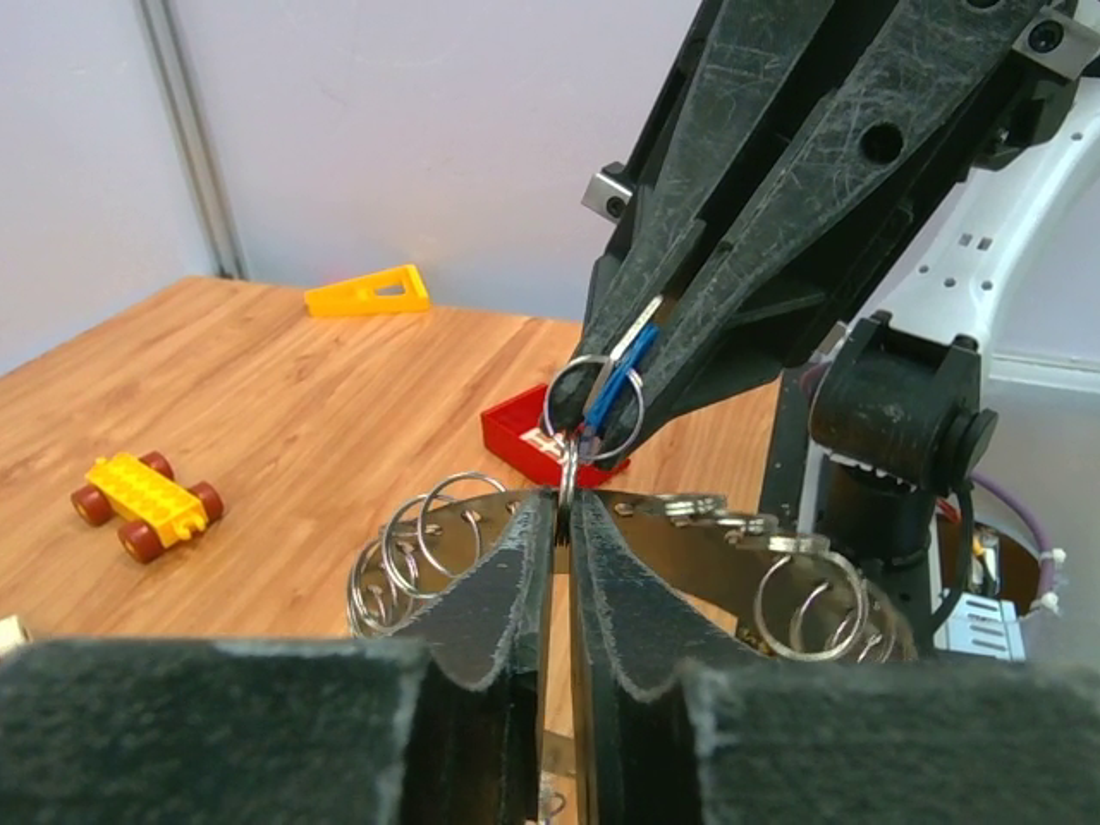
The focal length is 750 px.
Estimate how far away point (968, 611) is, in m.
0.434
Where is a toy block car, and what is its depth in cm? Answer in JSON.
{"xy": [129, 490], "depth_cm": 50.0}
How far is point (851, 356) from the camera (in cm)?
40.9
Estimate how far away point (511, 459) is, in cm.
55.8
